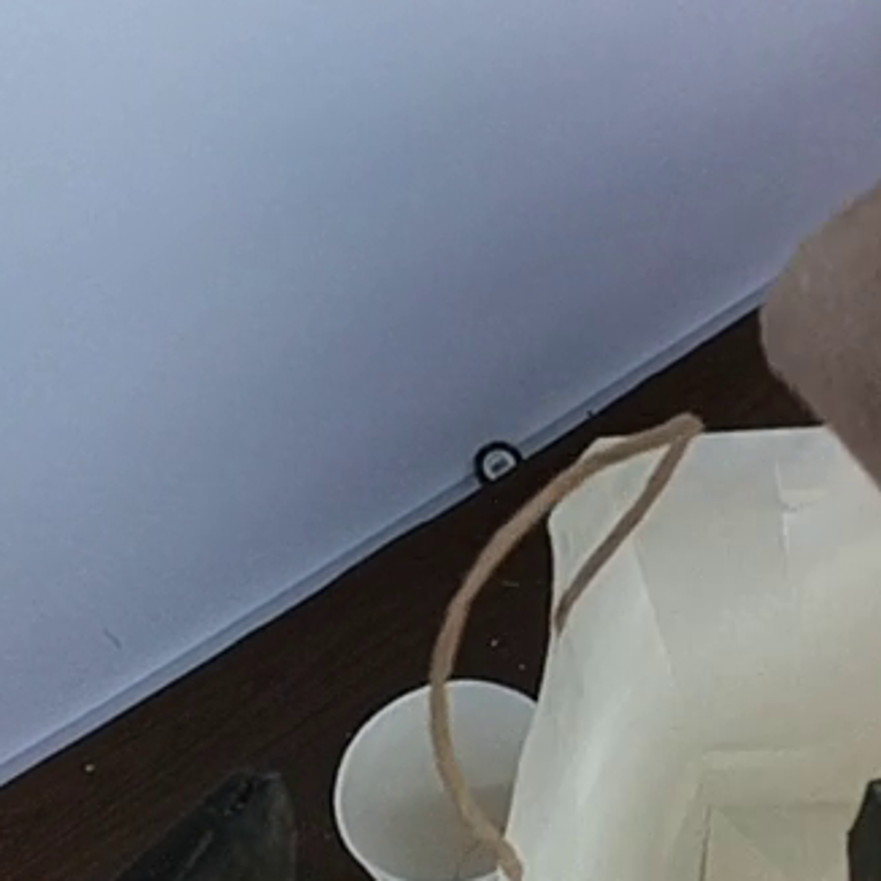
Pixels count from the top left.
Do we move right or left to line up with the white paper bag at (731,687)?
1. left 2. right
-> 2
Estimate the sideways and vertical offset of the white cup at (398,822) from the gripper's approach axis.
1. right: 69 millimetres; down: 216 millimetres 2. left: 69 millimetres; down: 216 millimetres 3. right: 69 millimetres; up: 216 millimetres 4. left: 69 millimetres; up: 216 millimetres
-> 2
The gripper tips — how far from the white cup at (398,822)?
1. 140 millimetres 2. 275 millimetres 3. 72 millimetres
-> 2
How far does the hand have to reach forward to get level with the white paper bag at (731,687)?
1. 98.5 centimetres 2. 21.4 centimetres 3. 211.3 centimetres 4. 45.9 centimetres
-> 2
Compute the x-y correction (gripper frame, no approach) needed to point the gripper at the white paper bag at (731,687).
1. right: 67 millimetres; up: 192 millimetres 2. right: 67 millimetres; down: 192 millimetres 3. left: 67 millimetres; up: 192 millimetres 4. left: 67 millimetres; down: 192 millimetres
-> 2
